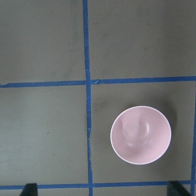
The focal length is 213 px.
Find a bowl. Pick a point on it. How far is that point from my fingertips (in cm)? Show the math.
Where the fingertips would meet: pixel (101, 187), depth ≈ 16.0 cm
Bowl: pixel (140, 134), depth ≈ 47.0 cm
Ahead = object depth − fingertip depth = 47.0 − 16.0 = 31.0 cm
Right of the fingertips ≈ 11.0 cm
Down from the fingertips ≈ -0.4 cm
Distance = √(ahead² + right² + down²) = √(31.0² + 11.0² + (-0.4)²) = 32.9 cm
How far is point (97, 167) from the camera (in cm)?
48.7
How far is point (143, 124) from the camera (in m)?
0.466
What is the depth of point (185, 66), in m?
0.448
